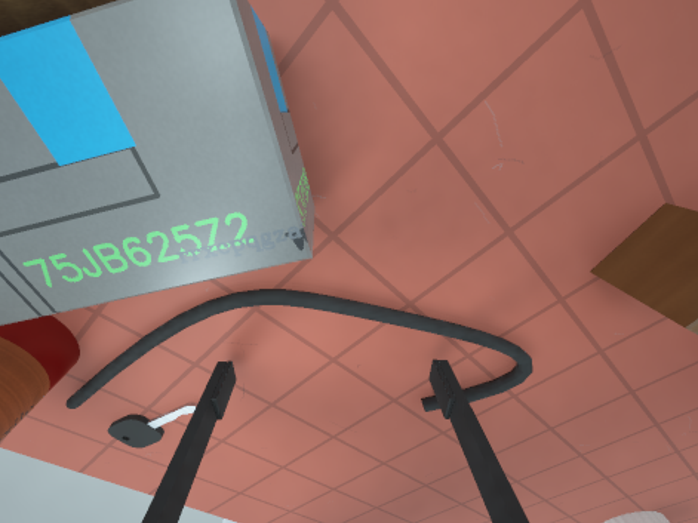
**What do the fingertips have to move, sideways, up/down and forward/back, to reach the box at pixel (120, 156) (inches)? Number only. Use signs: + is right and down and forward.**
[-1.5, -3.7, -1.4]

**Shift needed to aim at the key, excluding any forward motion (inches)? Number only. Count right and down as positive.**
[-3.9, 1.9]

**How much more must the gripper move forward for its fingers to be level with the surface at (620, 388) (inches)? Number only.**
0.5

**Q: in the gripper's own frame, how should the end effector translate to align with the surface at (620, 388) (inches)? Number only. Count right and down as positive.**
[6.1, 1.2]

